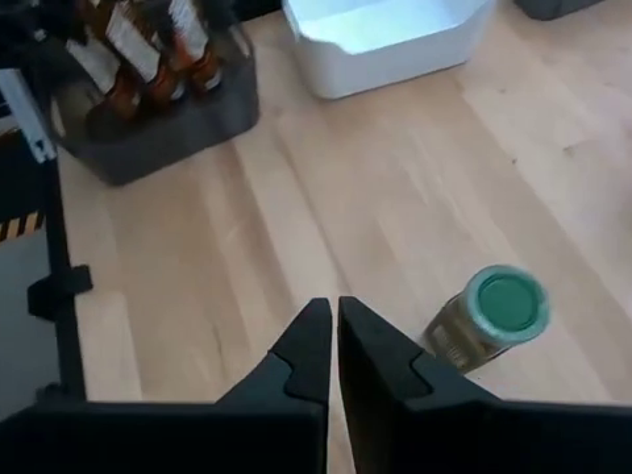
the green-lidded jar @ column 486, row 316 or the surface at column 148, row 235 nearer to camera the green-lidded jar @ column 486, row 316
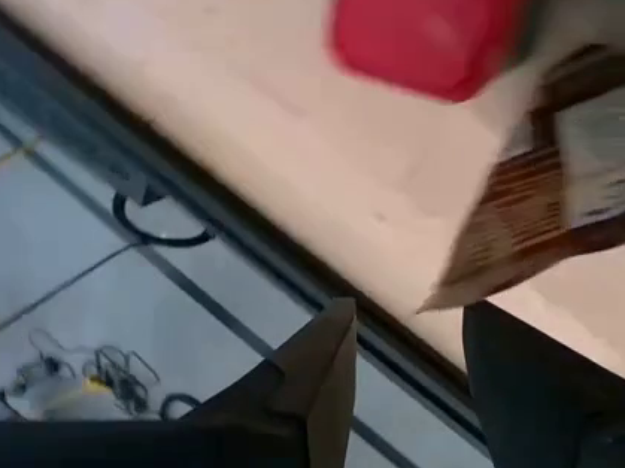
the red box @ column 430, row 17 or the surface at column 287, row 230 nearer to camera the red box @ column 430, row 17
